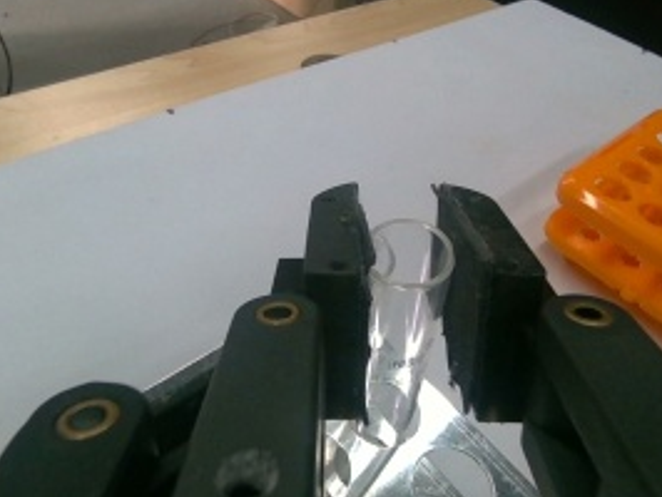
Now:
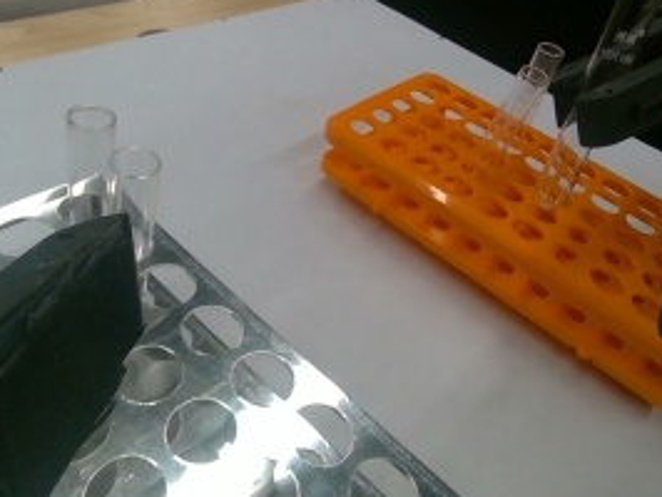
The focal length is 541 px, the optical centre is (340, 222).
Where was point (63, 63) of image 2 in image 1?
[234, 101]
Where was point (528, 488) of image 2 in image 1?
out of view
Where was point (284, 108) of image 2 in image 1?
[479, 149]
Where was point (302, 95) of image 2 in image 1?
[497, 132]
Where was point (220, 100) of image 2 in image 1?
[405, 141]
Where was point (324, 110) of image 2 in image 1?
[526, 151]
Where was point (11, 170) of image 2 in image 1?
[191, 235]
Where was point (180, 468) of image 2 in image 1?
out of view
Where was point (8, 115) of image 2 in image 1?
[184, 166]
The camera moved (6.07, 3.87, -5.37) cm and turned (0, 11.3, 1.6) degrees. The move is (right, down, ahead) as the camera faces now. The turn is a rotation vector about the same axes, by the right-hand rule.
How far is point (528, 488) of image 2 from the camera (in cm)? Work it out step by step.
Match in image 1: out of view, so can't triangulate
Depth by eye: about 22.9 cm
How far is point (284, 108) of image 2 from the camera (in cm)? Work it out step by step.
Match in image 1: (479, 149)
Lens distortion: small
With the camera's turn undone = (479, 149) rotated by (0, -11.3, -1.6) degrees = (367, 149)
Disparity in x = 367 - 284 = 83 px
Pixels from centre = 367 - 340 = 27 px
Depth = (focal length * move right - pixels from centre * move ahead) / disparity = (541 * 6.07 - 27 * (-5.37)) / 83 = (3283.87 - (-144.99)) / 83 = 3428.86 / 83 = 41.3 cm
